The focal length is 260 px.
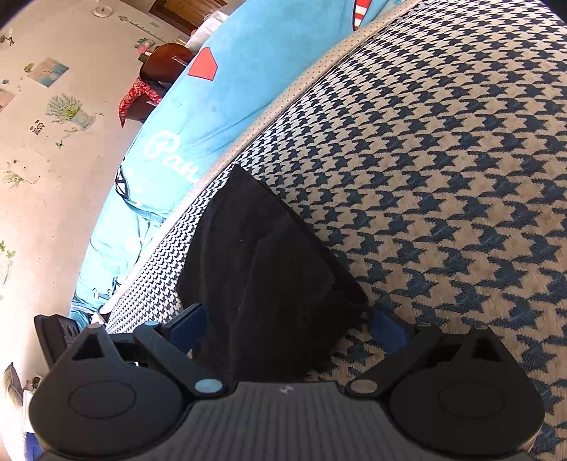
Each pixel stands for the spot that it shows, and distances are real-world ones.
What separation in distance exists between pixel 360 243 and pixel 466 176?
0.084 m

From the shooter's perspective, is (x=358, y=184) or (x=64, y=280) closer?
(x=358, y=184)

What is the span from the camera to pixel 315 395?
0.177 ft

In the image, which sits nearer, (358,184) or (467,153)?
(467,153)

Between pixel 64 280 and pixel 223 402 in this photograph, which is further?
pixel 64 280

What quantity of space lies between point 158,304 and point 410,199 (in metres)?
0.437

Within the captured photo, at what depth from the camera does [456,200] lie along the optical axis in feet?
0.424

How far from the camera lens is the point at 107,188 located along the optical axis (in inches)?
58.12

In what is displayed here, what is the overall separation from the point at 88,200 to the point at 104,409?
185.8 cm

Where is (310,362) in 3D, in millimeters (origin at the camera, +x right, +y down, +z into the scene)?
(16, 75, 159)

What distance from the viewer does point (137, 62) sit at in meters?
1.784

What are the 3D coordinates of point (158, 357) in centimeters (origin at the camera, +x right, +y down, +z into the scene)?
(-3.7, 3.3, 6.6)

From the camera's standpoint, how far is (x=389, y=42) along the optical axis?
0.229 m

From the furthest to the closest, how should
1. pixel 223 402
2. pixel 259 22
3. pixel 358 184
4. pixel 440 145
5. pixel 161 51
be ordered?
pixel 161 51 → pixel 259 22 → pixel 358 184 → pixel 440 145 → pixel 223 402

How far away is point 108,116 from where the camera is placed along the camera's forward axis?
1.543 metres

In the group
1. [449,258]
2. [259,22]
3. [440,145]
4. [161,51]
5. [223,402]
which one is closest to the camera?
[223,402]

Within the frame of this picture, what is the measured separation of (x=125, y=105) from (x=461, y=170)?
6.033ft

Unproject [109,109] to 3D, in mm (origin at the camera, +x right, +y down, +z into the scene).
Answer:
(-1410, -1093, 1550)

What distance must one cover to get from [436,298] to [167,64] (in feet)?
5.409

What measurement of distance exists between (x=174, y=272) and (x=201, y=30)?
180.4cm

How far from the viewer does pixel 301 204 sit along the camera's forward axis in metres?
0.234

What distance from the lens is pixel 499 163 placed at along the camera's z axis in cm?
11.1

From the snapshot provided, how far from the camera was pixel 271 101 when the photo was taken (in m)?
0.391
